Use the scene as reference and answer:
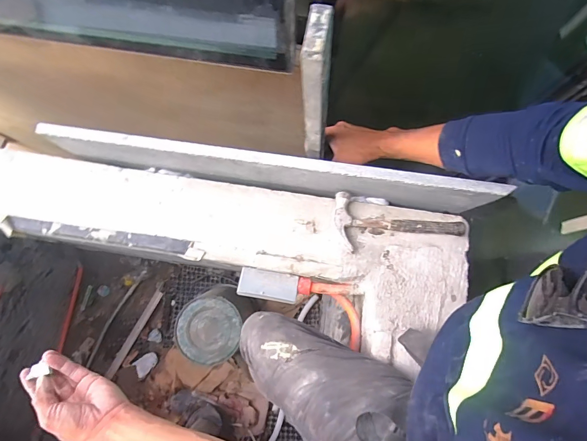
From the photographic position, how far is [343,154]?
2.020 feet

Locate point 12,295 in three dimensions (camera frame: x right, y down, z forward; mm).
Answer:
(-1126, 302, 1366)

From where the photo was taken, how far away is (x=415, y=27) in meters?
0.867

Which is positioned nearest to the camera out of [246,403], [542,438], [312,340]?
[542,438]

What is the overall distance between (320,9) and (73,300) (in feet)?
5.949

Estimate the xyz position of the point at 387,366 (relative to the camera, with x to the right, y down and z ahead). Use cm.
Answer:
(15.2, 23.4, 55.0)

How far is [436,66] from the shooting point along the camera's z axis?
1.035m

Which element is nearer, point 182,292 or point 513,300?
point 513,300

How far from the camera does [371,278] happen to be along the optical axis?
61.3 centimetres

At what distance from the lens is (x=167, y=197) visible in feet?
2.090

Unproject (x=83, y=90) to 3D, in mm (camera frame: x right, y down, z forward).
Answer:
(-526, -326, 855)

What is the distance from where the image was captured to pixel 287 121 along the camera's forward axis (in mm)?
831

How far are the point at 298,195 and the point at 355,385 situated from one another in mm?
334

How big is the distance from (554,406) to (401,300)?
1.276ft

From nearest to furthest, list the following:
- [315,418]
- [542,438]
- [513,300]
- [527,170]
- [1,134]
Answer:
1. [542,438]
2. [513,300]
3. [527,170]
4. [315,418]
5. [1,134]

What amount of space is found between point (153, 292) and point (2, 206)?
116.8 cm

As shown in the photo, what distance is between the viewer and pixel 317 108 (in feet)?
1.398

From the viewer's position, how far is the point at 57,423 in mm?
426

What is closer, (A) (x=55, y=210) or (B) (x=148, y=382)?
(A) (x=55, y=210)

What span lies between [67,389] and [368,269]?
50.8cm

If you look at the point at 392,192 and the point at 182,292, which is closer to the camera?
the point at 392,192

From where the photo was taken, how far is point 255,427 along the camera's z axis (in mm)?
1578

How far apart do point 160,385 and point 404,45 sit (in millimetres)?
1702
